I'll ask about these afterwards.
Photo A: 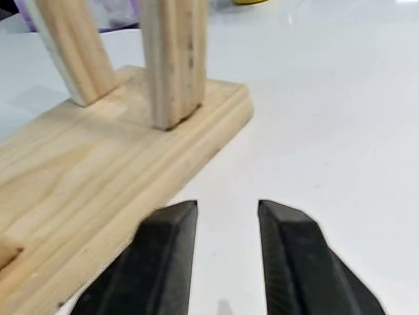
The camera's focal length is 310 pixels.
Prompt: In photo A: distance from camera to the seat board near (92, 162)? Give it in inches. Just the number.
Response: 7.6

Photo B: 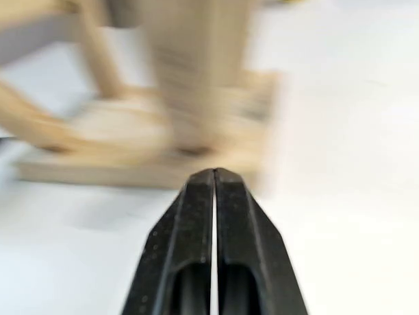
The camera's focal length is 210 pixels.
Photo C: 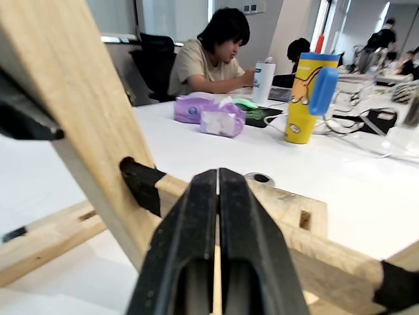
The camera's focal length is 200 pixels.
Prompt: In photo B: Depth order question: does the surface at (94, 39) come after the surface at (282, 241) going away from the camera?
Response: yes

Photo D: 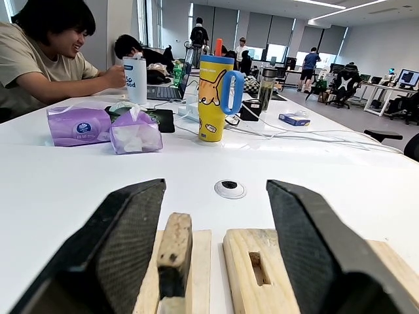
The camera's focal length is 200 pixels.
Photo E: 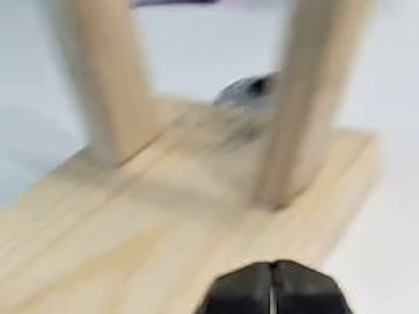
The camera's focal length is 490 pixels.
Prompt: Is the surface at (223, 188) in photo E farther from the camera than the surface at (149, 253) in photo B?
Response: yes

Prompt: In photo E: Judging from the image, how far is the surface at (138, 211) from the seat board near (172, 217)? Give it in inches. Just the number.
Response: 0.7

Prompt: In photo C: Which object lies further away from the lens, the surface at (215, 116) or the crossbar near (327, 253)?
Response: surface at (215, 116)

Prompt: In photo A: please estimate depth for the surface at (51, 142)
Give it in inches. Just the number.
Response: 8.9

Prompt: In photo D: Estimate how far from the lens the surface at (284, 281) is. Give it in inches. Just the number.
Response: 7.5

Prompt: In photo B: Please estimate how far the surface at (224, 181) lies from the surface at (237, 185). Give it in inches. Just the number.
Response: 0.2

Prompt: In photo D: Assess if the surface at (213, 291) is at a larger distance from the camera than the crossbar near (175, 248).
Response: yes

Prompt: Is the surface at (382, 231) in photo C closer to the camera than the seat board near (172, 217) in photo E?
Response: no

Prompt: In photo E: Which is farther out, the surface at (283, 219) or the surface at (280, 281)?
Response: surface at (283, 219)

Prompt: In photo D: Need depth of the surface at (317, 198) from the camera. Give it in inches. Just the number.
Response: 2.7

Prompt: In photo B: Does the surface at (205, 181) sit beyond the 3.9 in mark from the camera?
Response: no

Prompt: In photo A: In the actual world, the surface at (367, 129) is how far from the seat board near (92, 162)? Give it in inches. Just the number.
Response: 6.9

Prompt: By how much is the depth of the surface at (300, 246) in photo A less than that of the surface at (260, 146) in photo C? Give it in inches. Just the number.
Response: 15.6

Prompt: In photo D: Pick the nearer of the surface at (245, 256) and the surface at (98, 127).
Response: surface at (245, 256)

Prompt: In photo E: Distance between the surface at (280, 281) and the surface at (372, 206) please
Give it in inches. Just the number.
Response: 6.3

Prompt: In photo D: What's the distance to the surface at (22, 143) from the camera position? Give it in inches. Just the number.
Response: 16.7

